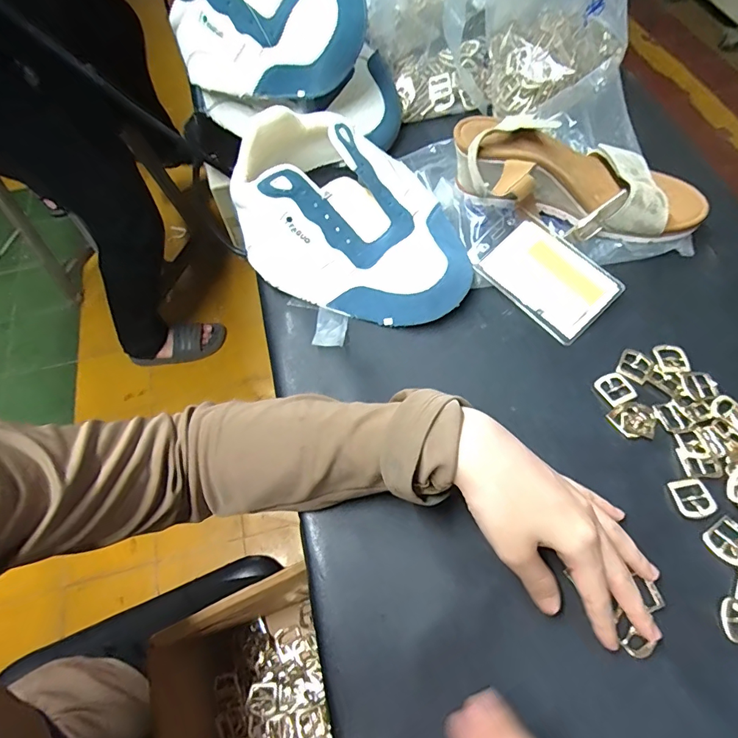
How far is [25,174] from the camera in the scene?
820mm

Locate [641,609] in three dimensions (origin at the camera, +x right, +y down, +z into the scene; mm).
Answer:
(168, 148, 279)

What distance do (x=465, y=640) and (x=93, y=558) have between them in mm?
922

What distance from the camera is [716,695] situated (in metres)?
0.273

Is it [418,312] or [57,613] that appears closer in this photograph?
[418,312]

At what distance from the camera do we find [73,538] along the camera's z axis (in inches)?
10.65

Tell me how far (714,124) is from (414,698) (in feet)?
6.611

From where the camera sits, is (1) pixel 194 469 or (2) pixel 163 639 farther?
(2) pixel 163 639

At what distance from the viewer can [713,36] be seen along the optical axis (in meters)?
1.647

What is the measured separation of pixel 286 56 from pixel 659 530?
541 mm

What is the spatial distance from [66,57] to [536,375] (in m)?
0.545

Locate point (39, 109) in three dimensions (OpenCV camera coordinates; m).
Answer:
(-0.454, -0.358, 0.624)

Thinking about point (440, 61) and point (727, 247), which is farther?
point (440, 61)

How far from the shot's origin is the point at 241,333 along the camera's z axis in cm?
122.1

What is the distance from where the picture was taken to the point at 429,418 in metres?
0.275

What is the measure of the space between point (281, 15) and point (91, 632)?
73.6 cm

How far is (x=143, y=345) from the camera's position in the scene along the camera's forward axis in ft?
3.692

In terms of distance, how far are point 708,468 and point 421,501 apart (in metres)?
0.223

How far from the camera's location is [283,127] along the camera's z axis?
42.2 centimetres

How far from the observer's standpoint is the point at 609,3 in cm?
46.1

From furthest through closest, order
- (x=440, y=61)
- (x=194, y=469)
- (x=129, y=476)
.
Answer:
(x=440, y=61) → (x=194, y=469) → (x=129, y=476)

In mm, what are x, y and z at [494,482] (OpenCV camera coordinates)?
(73, 66, 264)

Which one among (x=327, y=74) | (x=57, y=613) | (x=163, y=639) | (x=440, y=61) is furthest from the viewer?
(x=57, y=613)
